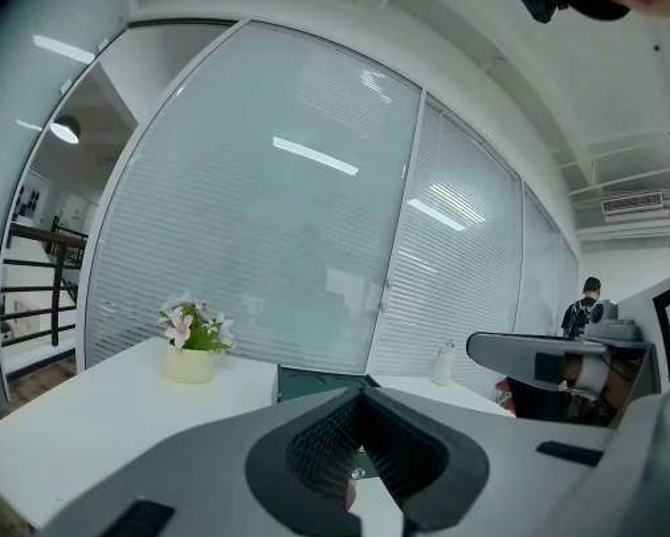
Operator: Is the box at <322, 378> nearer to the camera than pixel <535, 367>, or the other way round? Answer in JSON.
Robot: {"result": "pixel <535, 367>"}
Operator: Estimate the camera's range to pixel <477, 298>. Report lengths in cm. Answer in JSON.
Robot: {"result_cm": 94}
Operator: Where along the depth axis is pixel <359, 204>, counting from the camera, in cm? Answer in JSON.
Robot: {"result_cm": 79}
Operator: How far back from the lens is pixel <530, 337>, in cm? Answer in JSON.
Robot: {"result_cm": 9}
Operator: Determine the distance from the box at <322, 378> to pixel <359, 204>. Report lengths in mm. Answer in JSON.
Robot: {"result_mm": 637}
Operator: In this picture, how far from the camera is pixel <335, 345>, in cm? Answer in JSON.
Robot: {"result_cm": 72}
